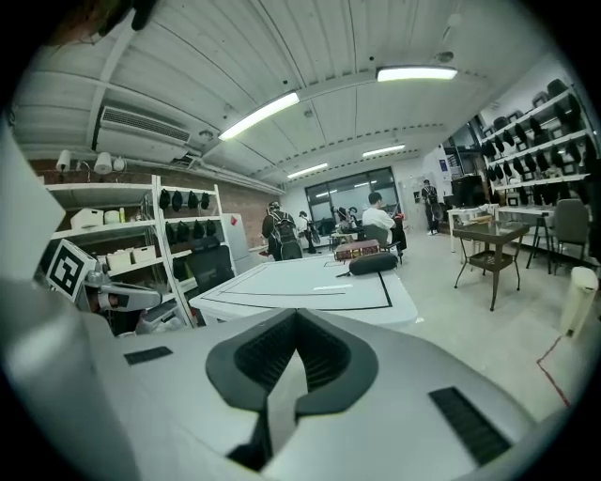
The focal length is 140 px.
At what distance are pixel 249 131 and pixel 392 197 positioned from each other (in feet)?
14.650

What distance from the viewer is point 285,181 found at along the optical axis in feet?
16.451

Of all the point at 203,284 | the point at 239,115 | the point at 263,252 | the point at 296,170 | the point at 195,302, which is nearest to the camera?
the point at 195,302

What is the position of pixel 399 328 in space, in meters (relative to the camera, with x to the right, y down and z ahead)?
(0.187, 0.171, 0.210)

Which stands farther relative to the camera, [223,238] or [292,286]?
[223,238]

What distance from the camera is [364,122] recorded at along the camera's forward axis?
94.11 inches

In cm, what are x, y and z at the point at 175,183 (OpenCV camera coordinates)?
(-229.2, -99.4, 198.3)

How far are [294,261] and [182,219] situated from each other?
1.679 meters

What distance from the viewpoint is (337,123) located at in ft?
7.839

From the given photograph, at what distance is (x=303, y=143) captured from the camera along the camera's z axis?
3.007m

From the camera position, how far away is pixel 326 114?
2075 mm

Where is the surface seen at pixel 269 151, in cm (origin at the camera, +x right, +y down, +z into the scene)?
(-74.6, -208.7, 307.0)

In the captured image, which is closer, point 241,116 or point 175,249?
point 175,249

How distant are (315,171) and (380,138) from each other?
2.328 m

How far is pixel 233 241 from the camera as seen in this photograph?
234.7 cm

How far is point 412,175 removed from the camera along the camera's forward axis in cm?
382.4

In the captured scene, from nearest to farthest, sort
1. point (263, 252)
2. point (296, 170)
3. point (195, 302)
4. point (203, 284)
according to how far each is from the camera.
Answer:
point (195, 302) < point (203, 284) < point (263, 252) < point (296, 170)

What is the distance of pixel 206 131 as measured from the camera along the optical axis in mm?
1393

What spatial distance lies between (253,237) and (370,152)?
3952 mm

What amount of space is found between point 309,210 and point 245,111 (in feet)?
11.794

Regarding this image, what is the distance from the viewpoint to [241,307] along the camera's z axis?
1.317ft

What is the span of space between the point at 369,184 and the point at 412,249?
2.589 metres

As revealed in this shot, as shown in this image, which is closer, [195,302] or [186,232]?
[195,302]
